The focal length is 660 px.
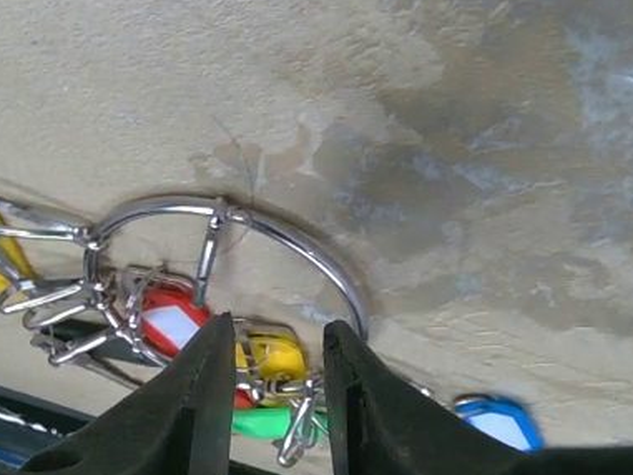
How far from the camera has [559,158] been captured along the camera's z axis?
13.0 cm

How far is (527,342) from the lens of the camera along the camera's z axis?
180mm

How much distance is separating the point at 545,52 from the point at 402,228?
2.10 inches

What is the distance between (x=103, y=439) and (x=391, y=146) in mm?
84

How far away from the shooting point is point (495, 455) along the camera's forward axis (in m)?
0.069

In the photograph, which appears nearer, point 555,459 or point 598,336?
point 555,459

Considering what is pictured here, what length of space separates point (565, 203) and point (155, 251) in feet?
0.348

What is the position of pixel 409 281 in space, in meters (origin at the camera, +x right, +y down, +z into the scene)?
(0.024, 0.011, 0.169)

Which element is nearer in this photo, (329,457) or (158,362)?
(158,362)

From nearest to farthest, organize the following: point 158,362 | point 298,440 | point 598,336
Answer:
1. point 598,336
2. point 158,362
3. point 298,440

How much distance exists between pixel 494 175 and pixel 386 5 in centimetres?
4.4

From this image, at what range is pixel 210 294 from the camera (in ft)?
0.630

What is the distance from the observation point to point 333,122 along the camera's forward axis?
0.437ft

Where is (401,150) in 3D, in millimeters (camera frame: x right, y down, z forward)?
(17, -18, 136)

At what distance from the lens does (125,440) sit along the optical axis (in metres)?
0.075

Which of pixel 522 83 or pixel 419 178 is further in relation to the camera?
pixel 419 178

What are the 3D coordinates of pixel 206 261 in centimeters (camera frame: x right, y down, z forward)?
(-2.9, 0.6, 17.3)

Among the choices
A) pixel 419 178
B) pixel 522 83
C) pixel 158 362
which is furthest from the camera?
pixel 158 362

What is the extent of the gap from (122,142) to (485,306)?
9.9 centimetres

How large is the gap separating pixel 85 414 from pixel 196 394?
0.735 ft

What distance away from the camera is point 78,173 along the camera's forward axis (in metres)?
0.160

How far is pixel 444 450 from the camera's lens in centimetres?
7.3

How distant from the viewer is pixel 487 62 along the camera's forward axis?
0.116m
